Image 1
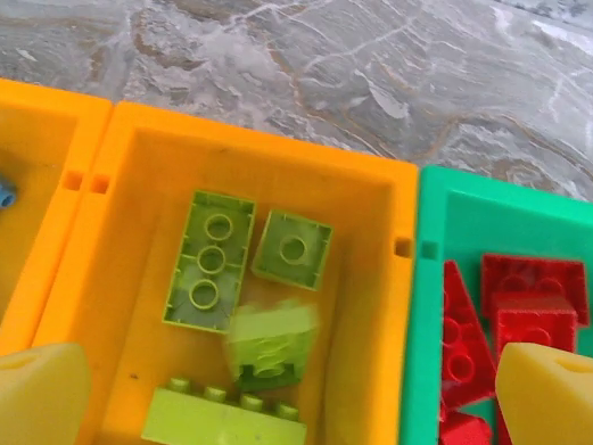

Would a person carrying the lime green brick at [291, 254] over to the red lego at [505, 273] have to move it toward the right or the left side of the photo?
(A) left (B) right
B
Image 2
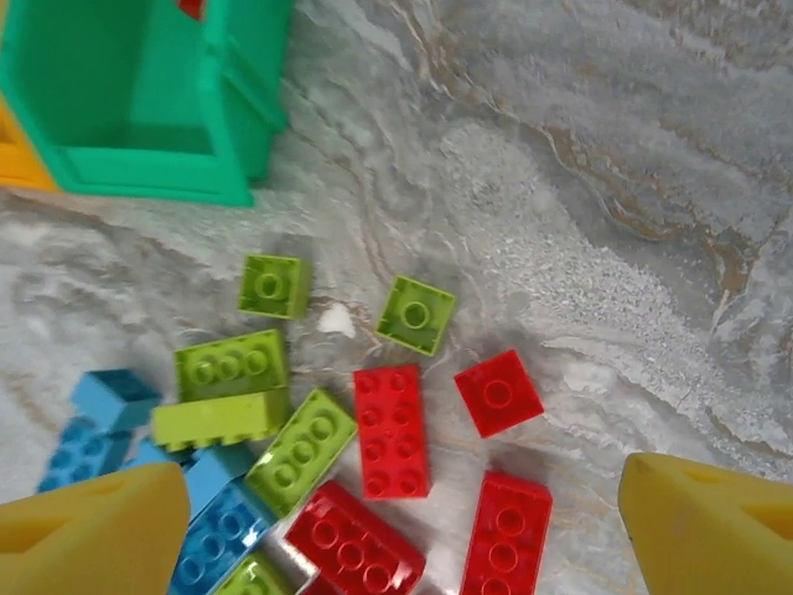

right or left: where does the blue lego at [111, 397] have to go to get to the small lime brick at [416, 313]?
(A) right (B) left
A
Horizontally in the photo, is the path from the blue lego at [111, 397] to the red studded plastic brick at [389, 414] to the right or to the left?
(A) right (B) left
A
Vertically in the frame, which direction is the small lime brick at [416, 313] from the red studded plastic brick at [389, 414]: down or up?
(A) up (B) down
A
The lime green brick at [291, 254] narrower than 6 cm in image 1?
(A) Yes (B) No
A
